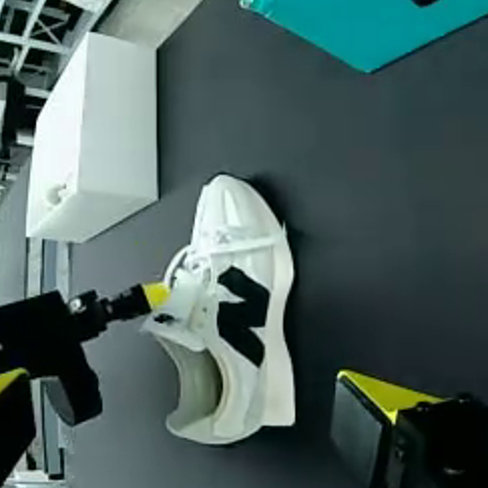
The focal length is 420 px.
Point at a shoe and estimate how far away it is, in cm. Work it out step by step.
Position in the image: (219, 322)
Endpoints: (159, 310), (283, 308)
Span in the image = sqrt((283 - 159)^2 + (310 - 308)^2) = 124 px
Actual span ≈ 12.5 cm
Distance from the camera = focal length * actual span / span in the image = 420 * 12.5 / 124 = 42.3 cm
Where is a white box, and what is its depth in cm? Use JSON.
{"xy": [95, 163], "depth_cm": 63.6}
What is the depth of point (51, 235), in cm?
90.9
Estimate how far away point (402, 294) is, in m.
0.314
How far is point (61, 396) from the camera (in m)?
0.321
